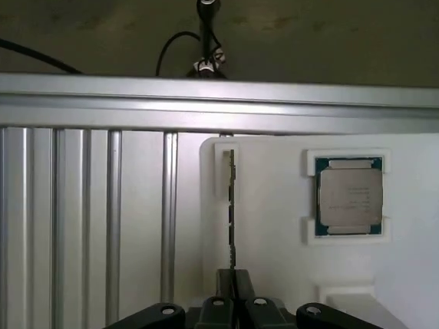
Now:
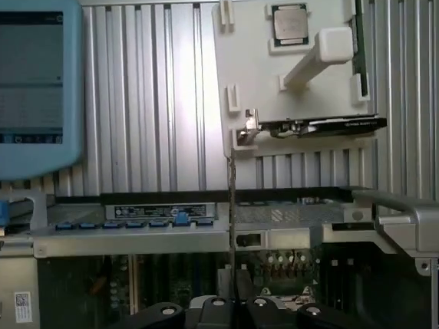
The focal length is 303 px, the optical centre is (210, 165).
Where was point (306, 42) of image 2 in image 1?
[377, 232]
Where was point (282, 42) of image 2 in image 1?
[330, 230]
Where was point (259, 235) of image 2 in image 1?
out of view
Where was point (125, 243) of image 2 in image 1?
out of view
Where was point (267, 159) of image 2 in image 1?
out of view
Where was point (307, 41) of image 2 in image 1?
[379, 230]
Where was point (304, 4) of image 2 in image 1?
[378, 159]
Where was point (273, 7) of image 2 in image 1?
[319, 160]
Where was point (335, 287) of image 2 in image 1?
out of view
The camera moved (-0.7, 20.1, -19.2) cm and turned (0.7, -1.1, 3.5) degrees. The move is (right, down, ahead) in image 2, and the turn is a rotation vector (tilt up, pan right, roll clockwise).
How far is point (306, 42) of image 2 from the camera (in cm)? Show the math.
Match in image 1: (377, 232)
Lens distortion: small
With the camera's turn undone = (377, 232) rotated by (-0.7, 1.1, -3.5) degrees = (389, 226)
Disparity in y = 226 - 42 = 184 px
Pixels from centre = 226 - 165 = 61 px
Depth = (focal length · move down - pixels from centre · move ahead) / disparity = (303 · 20.1 - 61 · (-19.2)) / 184 = (6090.3 - (-1171.2)) / 184 = 7261.5 / 184 = 39.5 cm
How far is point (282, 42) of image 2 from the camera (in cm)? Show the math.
Match in image 1: (330, 230)
Lens distortion: small
With the camera's turn undone = (330, 230) rotated by (-0.7, 1.1, -3.5) degrees = (341, 227)
Disparity in y = 227 - 42 = 185 px
Pixels from centre = 227 - 165 = 62 px
Depth = (focal length · move down - pixels from centre · move ahead) / disparity = (303 · 20.1 - 62 · (-19.2)) / 185 = (6090.3 - (-1190.4)) / 185 = 7280.7 / 185 = 39.4 cm
